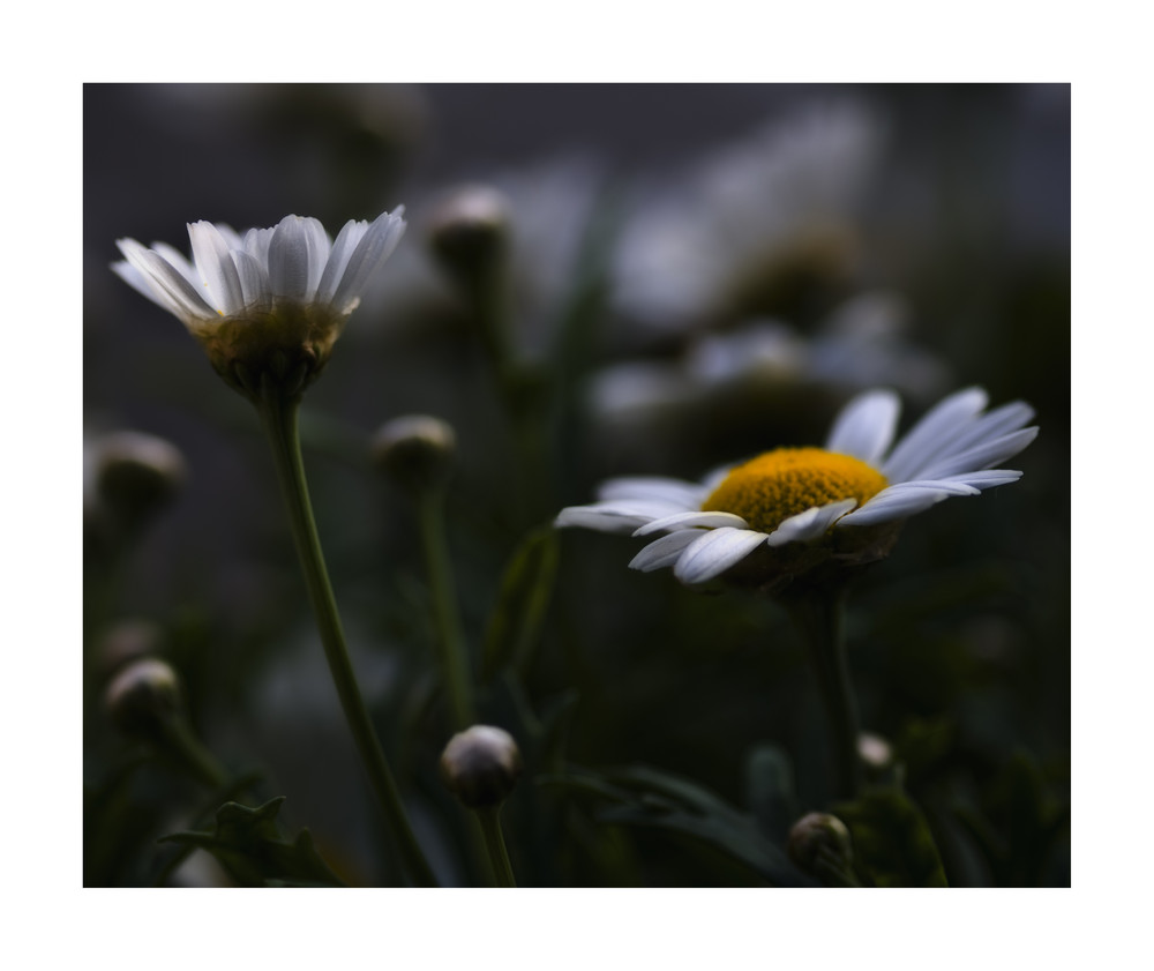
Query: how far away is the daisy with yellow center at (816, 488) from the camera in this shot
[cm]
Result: 14.7 centimeters
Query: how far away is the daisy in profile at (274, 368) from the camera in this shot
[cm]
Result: 14.4 centimeters
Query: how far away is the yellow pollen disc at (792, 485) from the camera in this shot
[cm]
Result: 14.7 centimeters
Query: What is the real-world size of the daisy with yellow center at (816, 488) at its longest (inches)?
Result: 1.6 inches
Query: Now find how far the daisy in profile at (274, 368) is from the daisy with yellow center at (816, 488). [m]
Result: 0.045 meters
